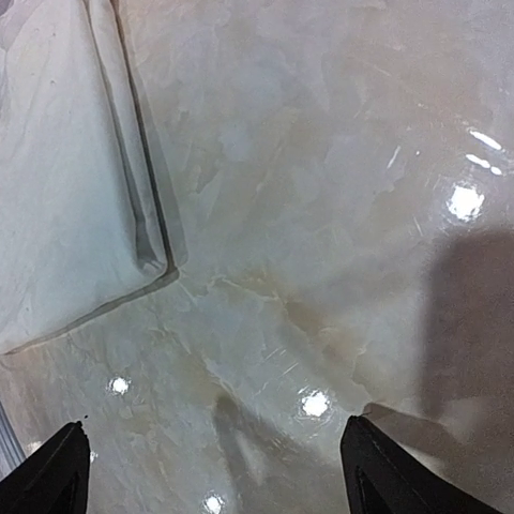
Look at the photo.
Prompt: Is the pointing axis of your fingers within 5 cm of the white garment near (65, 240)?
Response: No

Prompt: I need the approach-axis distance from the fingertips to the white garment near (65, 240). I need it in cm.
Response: Approximately 11.6 cm

